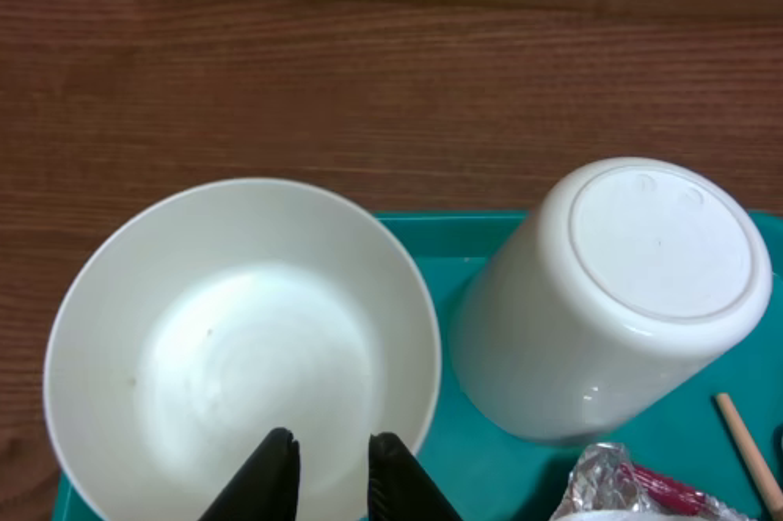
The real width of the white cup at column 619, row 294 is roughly 5.5 cm.
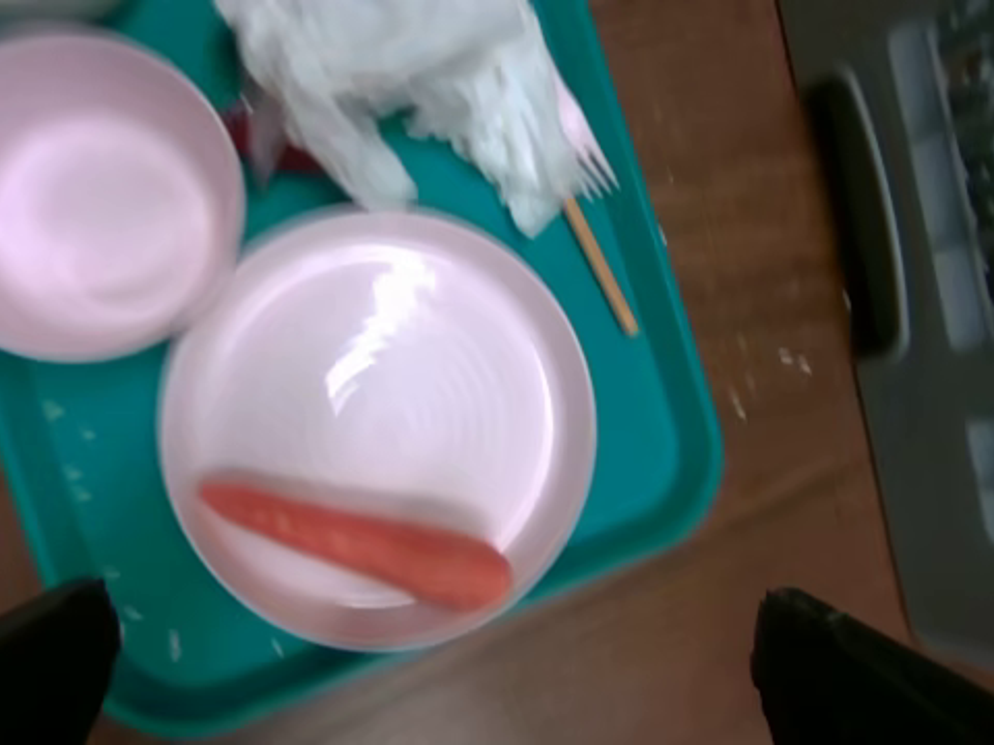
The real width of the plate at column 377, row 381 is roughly 18.2 cm.
